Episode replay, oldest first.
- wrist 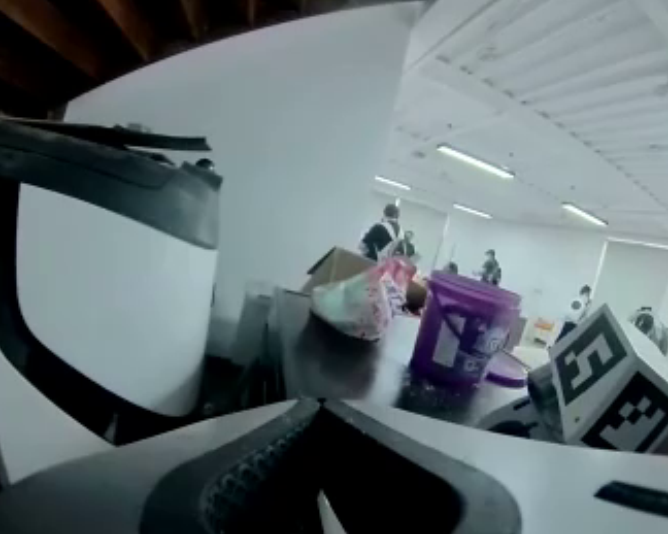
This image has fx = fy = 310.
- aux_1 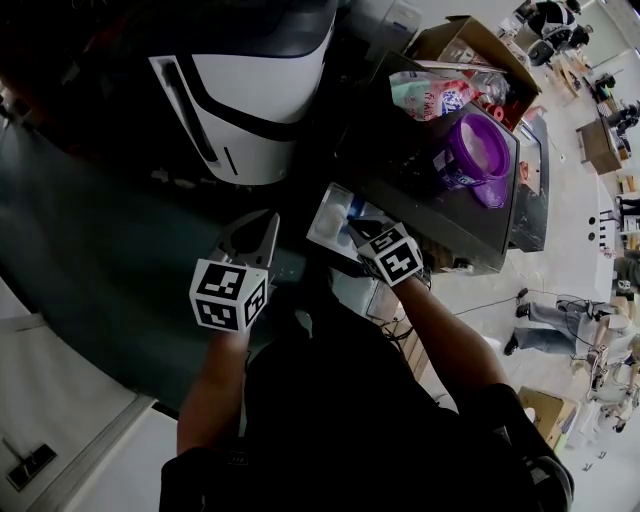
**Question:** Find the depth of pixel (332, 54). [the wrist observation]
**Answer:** 147.1 centimetres

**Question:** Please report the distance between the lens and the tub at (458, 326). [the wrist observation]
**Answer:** 47.6 centimetres

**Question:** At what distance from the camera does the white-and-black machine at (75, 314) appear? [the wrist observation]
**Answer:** 31.3 centimetres

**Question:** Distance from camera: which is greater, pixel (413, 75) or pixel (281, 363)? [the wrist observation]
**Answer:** pixel (413, 75)

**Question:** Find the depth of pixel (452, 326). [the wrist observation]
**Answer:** 48.1 centimetres

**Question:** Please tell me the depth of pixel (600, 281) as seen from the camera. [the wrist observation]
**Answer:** 425.8 centimetres

